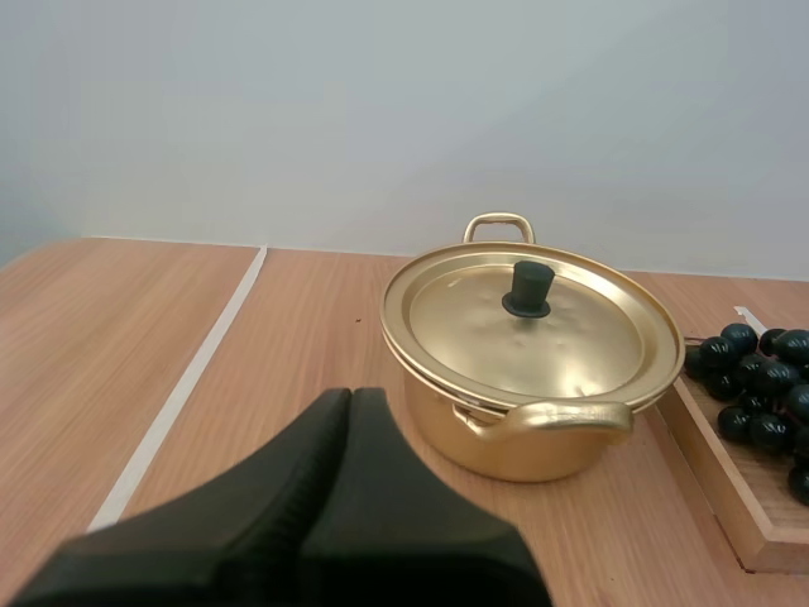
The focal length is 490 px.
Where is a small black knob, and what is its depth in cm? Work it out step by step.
Position in the image: (532, 278)
Opposite edges: (524, 317), (532, 262)
Span in pixels = sqrt((532 - 524)^2 + (317 - 262)^2) = 56 px
Real span: about 3.2 cm
Distance from the camera = focal length * real span / span in pixels = 490 * 3.2 / 56 = 28.0 cm
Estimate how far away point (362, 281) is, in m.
0.461
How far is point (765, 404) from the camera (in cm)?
29.3
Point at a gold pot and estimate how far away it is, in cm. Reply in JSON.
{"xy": [532, 350], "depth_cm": 26.0}
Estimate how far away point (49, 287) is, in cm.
41.5
